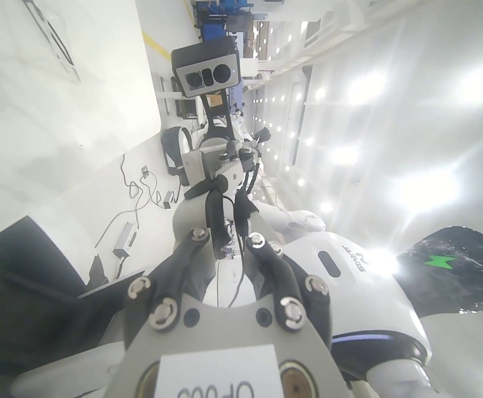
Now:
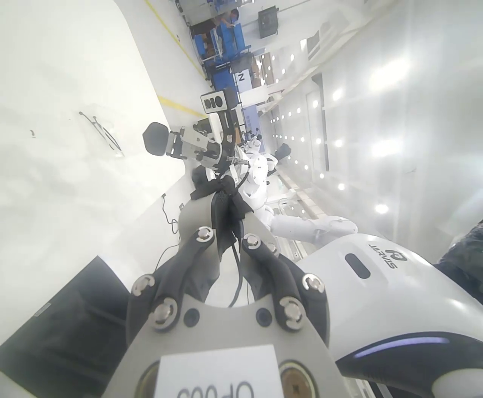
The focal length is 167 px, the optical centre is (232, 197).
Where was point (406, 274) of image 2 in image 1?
[370, 277]
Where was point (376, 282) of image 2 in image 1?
[345, 282]
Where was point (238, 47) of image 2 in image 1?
[239, 1]
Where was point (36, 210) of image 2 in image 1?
out of view
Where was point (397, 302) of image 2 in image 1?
[361, 302]
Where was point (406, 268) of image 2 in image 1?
[370, 272]
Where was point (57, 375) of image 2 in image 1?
out of view
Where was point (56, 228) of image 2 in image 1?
out of view
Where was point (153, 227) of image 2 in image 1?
[105, 186]
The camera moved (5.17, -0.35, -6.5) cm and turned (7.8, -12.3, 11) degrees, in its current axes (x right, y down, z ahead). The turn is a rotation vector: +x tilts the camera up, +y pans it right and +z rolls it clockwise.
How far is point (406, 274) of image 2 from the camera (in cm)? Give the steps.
Same point in image 1: (370, 277)
Lens distortion: small
Without the rotation = (370, 277) rotated by (-7.8, 12.3, -11) degrees = (483, 291)
Shift in x = 483 − 406 = 77 px
Pixels from centre = 483 − 232 = 251 px
Depth = (focal length × move right − pixels from centre × move ahead) / shift = (167 × 5.17 − 251 × (-6.5)) / 77 = (863.39 − (-1631.5)) / 77 = 2494.89 / 77 = 32.4 cm
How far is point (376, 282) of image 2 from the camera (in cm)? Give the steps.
Same point in image 1: (345, 282)
Lens distortion: small
Without the rotation = (345, 282) rotated by (-7.8, 12.3, -11) degrees = (445, 301)
Shift in x = 445 − 376 = 69 px
Pixels from centre = 445 − 232 = 213 px
Depth = (focal length × move right − pixels from centre × move ahead) / shift = (167 × 5.17 − 213 × (-6.5)) / 69 = (863.39 − (-1384.5)) / 69 = 2247.89 / 69 = 32.6 cm
